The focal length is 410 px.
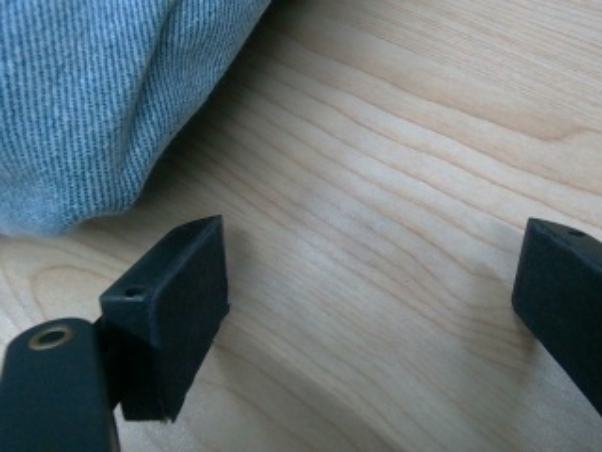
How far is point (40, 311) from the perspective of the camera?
108 mm

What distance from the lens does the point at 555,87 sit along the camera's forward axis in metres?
0.133

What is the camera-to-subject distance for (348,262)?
108 mm

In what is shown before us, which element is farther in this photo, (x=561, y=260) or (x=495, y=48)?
(x=495, y=48)

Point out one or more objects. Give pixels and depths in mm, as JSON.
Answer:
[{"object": "desk", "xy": [422, 142], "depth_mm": 126}, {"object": "jeans", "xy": [53, 96], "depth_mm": 78}]

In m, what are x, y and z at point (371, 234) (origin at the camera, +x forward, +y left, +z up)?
(0.112, -0.020, -0.002)

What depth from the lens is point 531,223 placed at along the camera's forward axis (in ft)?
0.262

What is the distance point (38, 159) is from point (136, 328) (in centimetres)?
4.3

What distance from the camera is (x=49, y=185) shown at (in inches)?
3.39

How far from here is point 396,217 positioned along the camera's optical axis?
0.113 m

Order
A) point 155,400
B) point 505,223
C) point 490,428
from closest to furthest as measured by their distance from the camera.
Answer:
point 155,400
point 490,428
point 505,223

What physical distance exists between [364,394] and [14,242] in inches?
4.07

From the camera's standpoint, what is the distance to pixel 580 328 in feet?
0.212

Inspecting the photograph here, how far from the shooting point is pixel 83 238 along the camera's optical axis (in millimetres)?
118

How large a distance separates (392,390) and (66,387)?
66 millimetres

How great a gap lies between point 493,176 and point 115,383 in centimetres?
10.8

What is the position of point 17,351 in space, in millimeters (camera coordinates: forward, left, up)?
(59, 39, -17)

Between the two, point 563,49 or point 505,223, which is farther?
point 563,49
